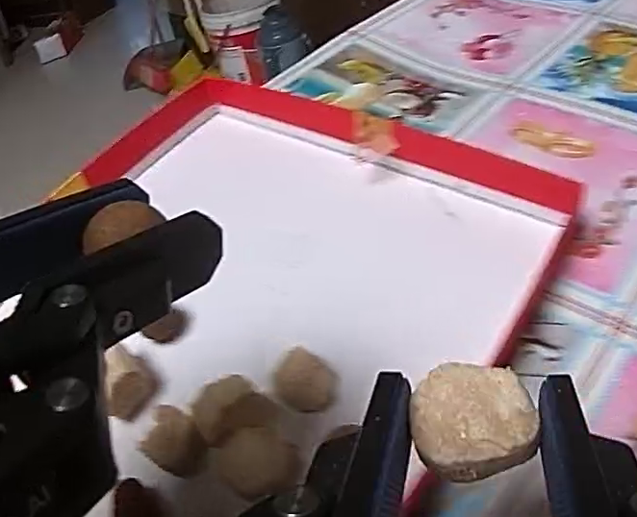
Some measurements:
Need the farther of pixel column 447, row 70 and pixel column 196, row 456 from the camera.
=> Pixel column 447, row 70 sits farther back.
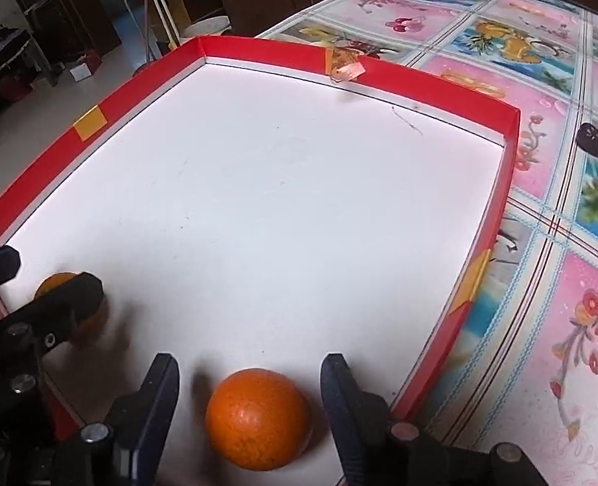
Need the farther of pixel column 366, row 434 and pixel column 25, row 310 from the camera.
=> Pixel column 25, row 310 sits farther back.
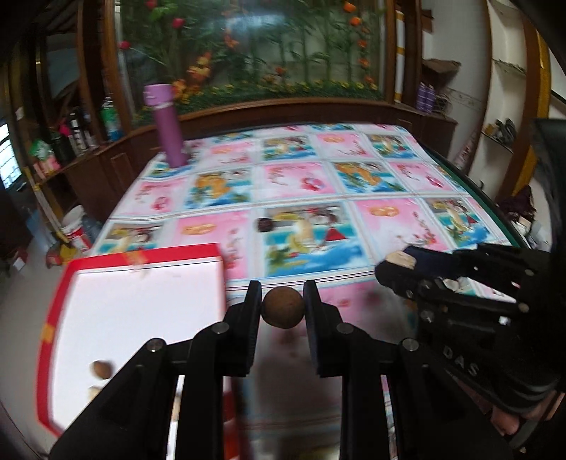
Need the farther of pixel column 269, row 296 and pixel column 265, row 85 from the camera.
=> Pixel column 265, row 85 sits farther back.
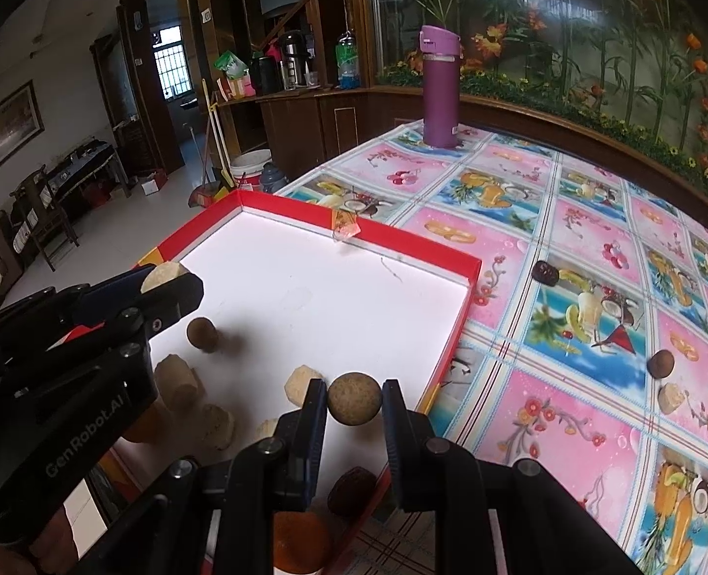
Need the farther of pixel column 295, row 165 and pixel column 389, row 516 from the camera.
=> Pixel column 295, row 165 sits farther back.
